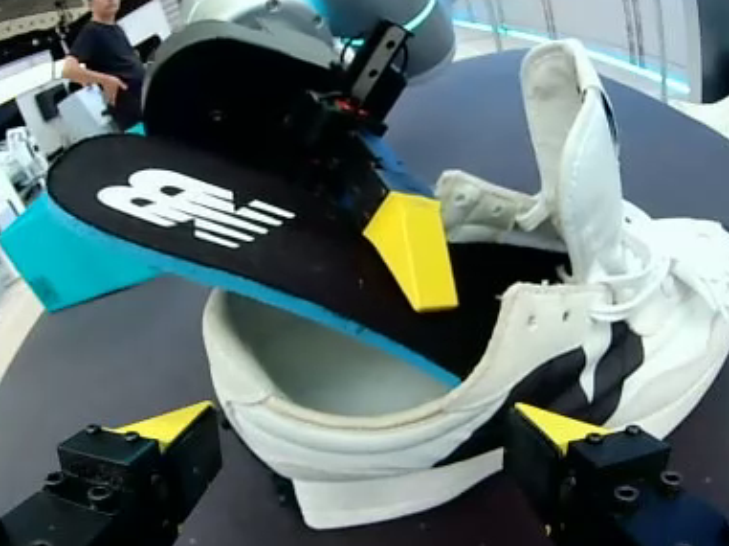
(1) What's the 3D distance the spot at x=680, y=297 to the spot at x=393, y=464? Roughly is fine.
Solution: 14 cm.
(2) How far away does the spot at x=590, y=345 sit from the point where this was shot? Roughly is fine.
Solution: 13 cm.
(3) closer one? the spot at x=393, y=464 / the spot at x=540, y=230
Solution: The spot at x=393, y=464.
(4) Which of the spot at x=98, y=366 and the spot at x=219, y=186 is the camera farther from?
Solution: The spot at x=98, y=366.
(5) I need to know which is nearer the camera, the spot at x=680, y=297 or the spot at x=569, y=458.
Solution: The spot at x=569, y=458.
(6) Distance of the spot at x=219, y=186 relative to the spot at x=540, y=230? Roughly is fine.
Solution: 13 cm.
